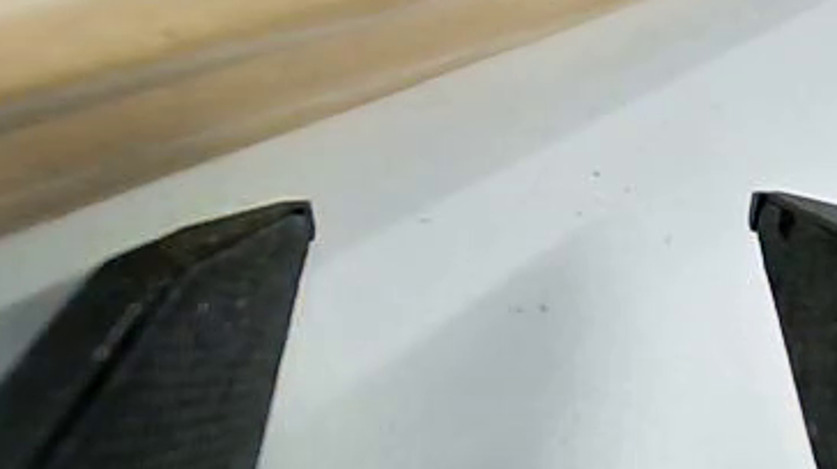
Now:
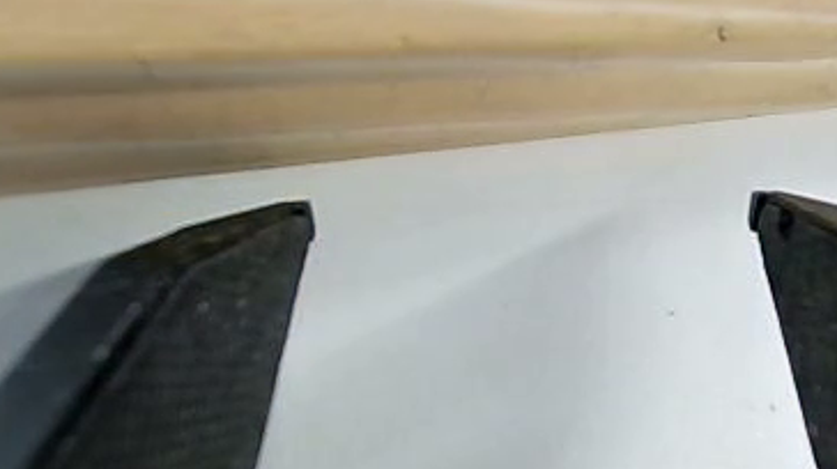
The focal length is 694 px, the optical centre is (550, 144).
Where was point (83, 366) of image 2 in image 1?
on the gripper
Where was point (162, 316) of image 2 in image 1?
on the gripper
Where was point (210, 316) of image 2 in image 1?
on the gripper
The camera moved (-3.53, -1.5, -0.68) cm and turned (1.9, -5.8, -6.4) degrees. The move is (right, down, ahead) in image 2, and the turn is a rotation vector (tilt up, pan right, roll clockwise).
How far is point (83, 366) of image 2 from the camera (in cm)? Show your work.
Match in image 1: it moves with the camera, so can't triangulate
Depth by eye: about 5.8 cm
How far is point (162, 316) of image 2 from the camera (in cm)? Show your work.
Match in image 1: it moves with the camera, so can't triangulate
Depth by eye: about 6.5 cm
